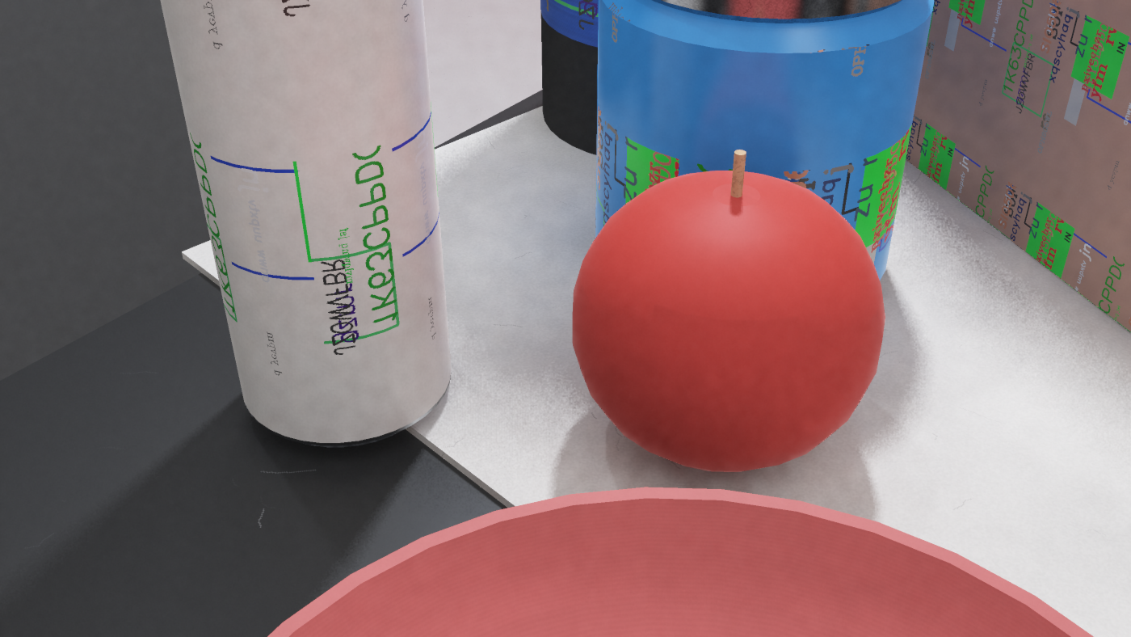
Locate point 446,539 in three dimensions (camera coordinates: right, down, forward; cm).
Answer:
(-2.1, 4.0, 21.0)

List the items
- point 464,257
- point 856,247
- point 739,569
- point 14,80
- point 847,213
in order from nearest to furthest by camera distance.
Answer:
1. point 739,569
2. point 856,247
3. point 847,213
4. point 464,257
5. point 14,80

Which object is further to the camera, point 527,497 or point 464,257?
point 464,257

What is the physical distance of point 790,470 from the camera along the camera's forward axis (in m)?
0.278

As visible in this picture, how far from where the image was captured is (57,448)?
28.9 centimetres

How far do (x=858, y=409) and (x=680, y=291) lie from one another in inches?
3.20

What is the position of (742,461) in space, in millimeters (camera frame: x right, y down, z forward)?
(38, 31, 254)

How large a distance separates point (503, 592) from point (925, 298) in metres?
0.178

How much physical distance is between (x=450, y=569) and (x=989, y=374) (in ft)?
0.548

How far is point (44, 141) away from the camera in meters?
0.692

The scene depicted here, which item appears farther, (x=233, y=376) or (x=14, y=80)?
(x=14, y=80)

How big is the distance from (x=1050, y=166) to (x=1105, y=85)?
3.2 cm

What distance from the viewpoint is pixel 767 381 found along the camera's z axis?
0.238 metres

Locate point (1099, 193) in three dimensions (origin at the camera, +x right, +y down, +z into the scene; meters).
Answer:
(0.147, -0.034, 0.322)

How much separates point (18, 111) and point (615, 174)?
1.607 feet

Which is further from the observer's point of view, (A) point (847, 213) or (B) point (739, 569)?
(A) point (847, 213)

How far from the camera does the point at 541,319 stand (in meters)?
0.329

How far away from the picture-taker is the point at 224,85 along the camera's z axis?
0.229 metres

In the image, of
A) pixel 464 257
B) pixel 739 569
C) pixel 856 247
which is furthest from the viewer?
pixel 464 257

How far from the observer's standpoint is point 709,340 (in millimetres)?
237

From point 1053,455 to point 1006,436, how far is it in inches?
0.45

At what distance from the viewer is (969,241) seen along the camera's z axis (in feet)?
1.191

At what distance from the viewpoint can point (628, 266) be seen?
248mm
